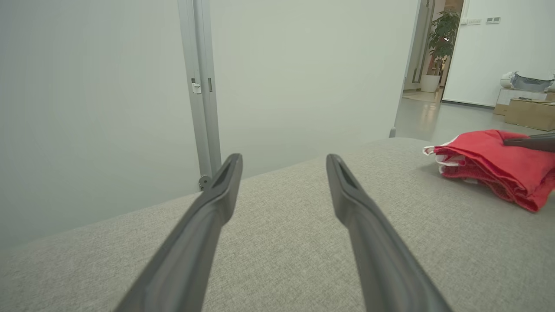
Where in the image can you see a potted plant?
(442, 30)

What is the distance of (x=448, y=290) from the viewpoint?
0.511ft

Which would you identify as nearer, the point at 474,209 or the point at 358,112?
the point at 474,209

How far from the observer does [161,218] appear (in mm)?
243

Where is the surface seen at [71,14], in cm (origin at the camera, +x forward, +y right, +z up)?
(36.7, -37.9, 25.0)

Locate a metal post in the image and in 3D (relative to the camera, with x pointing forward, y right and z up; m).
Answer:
[200,87], at (0.541, -0.197, 0.159)

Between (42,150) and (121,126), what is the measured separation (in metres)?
0.146

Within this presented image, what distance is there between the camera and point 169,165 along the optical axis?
1.802ft

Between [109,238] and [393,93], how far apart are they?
46.52 inches

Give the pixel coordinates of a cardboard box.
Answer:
[529,114]

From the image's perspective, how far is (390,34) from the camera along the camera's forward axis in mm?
892

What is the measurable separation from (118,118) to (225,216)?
50.7 centimetres

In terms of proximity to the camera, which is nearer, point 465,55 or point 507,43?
point 507,43

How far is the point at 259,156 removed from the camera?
2.360 ft

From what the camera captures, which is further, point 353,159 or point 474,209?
point 353,159

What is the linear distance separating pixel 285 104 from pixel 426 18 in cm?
412.7

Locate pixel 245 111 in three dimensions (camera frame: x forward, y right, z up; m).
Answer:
(0.638, -0.094, 0.116)

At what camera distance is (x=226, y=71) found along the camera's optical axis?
570mm

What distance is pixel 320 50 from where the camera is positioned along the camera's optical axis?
28.30 inches

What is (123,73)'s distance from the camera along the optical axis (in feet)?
1.444
